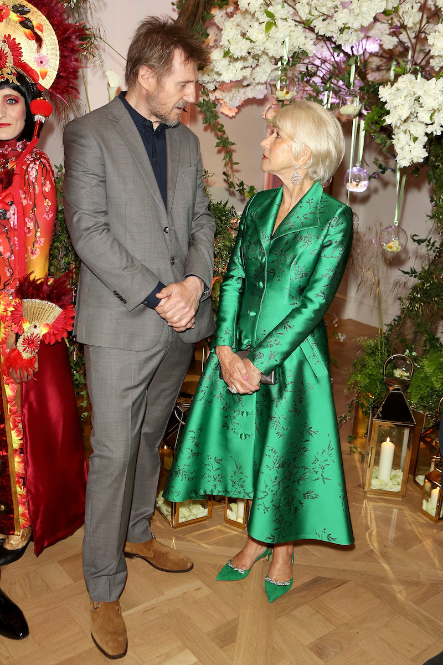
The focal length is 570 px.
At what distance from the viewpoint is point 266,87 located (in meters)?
2.82

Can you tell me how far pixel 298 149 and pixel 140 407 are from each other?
980 mm

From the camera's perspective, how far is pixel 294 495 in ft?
6.41

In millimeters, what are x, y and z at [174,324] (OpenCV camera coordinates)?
(-149, -25, 1794)

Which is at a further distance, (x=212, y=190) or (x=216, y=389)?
(x=212, y=190)

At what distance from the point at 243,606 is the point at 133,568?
0.47 metres

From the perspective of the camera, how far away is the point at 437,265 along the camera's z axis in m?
2.97

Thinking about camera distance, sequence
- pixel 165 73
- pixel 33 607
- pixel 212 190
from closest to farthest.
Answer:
pixel 165 73
pixel 33 607
pixel 212 190

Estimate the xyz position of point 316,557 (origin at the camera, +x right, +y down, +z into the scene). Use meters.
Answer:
(0.40, 0.94, 2.38)

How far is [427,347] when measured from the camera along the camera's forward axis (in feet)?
10.1

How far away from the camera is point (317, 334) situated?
1955mm

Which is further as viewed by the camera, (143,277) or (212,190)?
(212,190)

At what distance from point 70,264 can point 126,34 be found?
1151 millimetres

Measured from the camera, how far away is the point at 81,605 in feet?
6.64

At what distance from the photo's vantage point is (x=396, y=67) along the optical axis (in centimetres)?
224

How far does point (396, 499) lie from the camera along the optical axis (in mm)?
2873

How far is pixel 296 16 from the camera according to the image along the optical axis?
250cm

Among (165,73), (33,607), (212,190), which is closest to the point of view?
(165,73)

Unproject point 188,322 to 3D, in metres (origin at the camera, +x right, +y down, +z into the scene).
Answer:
(-0.11, -0.03, 1.83)

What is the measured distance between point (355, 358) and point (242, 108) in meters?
2.33

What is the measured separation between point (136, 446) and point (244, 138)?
7.43 ft

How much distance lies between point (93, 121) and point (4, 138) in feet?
1.23
